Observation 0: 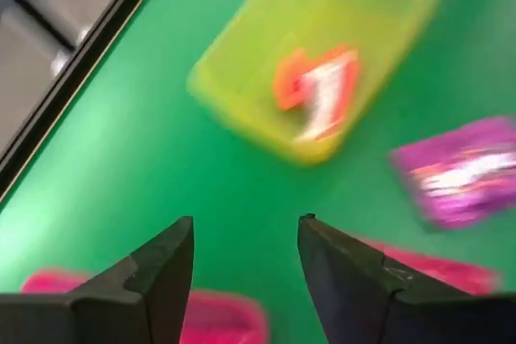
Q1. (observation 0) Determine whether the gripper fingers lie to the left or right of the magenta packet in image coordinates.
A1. left

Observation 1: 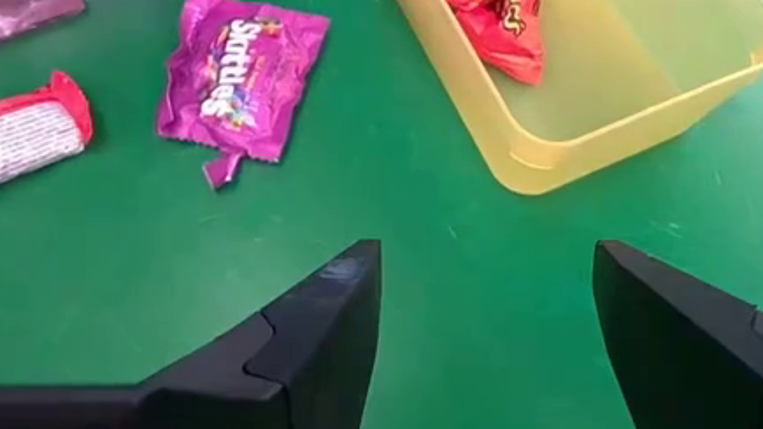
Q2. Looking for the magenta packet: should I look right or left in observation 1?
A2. left

